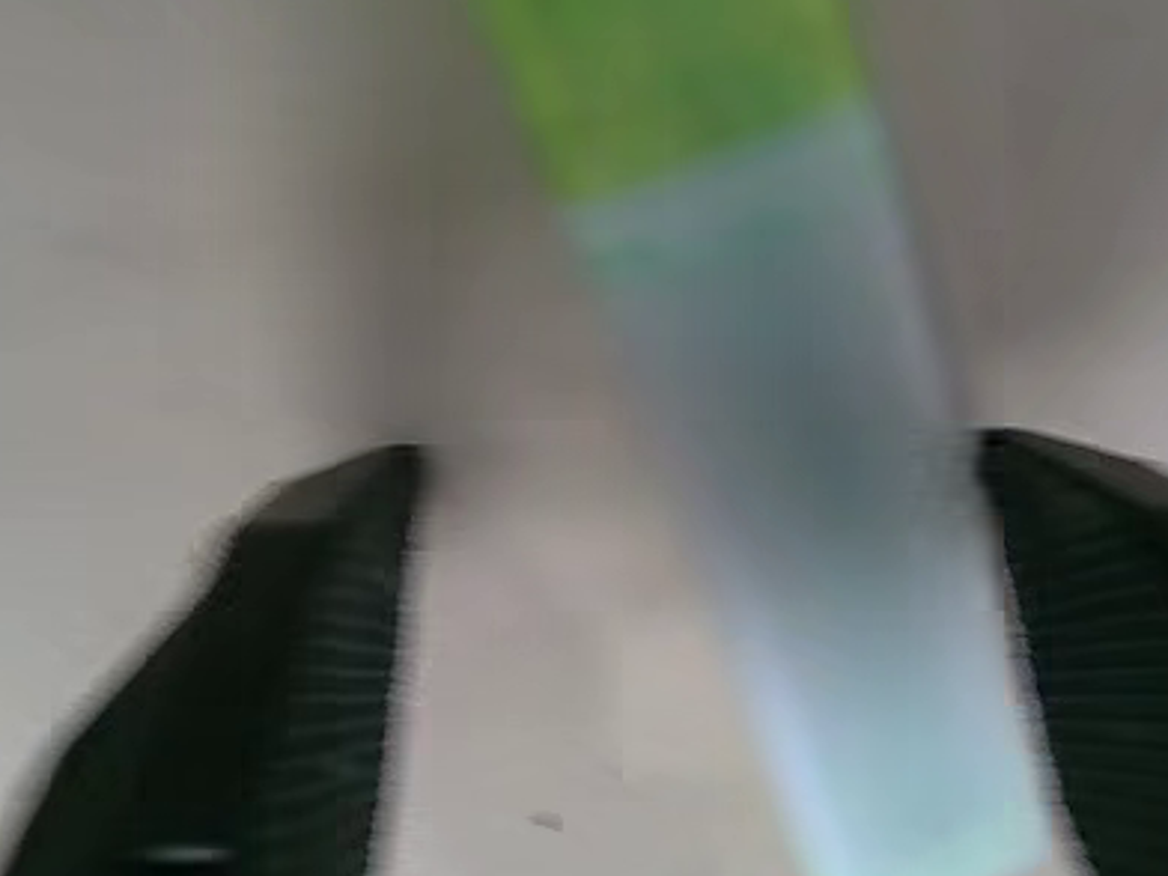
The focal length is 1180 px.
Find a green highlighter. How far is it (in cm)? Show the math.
Location: (865, 522)
Edges: (607, 319), (906, 237)
Size in the image = √((906 − 607)² + (319 − 237)²) = 310 px
Real size ≈ 2.6 cm
Distance from the camera = focal length × real size ÷ size in the image = 1180 × 2.6 ÷ 310 = 9.9 cm
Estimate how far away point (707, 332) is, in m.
0.099
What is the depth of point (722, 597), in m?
0.110
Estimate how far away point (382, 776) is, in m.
0.085
